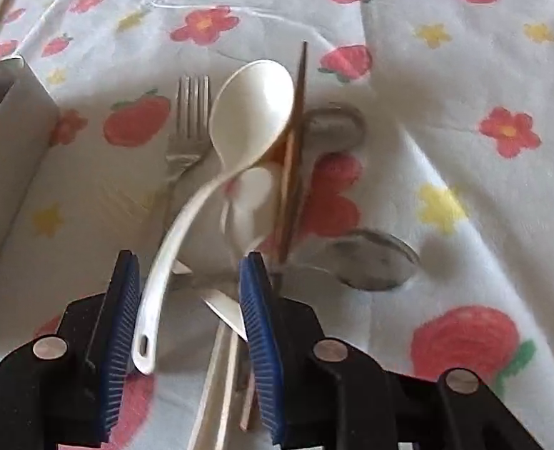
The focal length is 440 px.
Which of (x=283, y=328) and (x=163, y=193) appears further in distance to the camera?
(x=163, y=193)

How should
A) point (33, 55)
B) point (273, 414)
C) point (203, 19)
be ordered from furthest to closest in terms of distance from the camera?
1. point (33, 55)
2. point (203, 19)
3. point (273, 414)

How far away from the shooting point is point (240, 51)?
0.289m

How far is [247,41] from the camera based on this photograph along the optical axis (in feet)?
0.967

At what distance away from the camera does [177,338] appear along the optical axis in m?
0.189

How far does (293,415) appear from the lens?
0.075 meters

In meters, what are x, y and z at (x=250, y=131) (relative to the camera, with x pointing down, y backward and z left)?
(-0.049, -0.228, 0.014)

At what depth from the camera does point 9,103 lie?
0.234 m

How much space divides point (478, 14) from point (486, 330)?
0.716 feet

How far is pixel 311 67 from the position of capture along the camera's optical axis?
0.872 ft

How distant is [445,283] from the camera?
0.179 m

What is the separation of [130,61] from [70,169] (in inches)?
4.25

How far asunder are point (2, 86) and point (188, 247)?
0.216m

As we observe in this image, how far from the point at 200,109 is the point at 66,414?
228 millimetres

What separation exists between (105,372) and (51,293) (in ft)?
0.535

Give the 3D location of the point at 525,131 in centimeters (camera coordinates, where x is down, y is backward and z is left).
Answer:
(-4.4, -20.8, -13.8)

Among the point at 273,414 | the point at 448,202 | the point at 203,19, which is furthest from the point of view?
the point at 203,19

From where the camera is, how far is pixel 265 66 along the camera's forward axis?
226mm

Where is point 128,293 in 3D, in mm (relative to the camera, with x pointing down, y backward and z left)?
(17, -100, 35)

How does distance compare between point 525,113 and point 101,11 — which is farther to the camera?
point 101,11

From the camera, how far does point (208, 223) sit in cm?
21.8

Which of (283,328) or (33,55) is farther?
(33,55)
